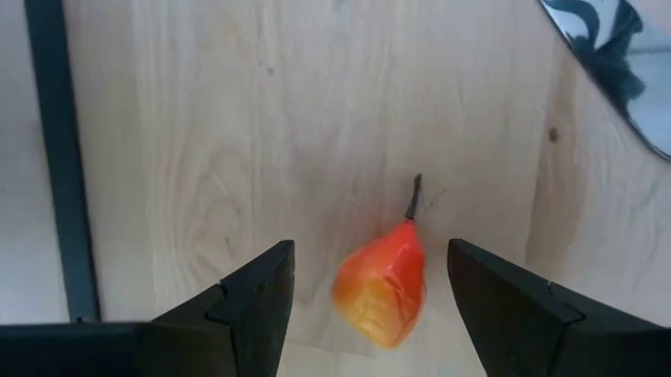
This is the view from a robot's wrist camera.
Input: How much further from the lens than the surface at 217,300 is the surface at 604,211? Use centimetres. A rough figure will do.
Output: 3
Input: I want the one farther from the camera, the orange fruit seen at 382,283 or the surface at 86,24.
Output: surface at 86,24
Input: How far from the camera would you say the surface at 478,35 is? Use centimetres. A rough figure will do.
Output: 10
